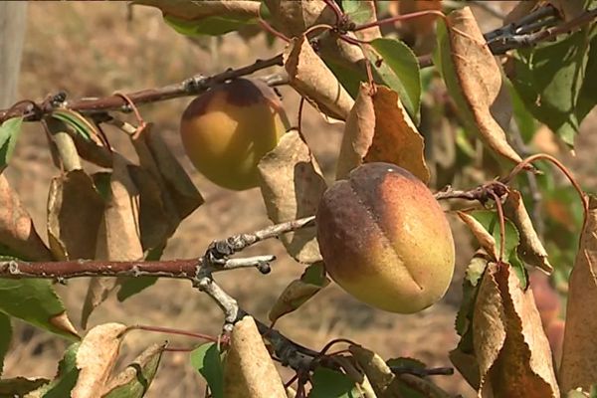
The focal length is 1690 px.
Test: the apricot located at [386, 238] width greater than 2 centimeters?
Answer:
yes
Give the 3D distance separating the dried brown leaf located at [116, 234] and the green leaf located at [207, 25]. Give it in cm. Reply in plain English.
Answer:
That's roughly 8.4 centimeters.
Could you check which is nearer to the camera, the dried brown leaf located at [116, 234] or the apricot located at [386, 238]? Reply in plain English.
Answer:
The apricot is closer.
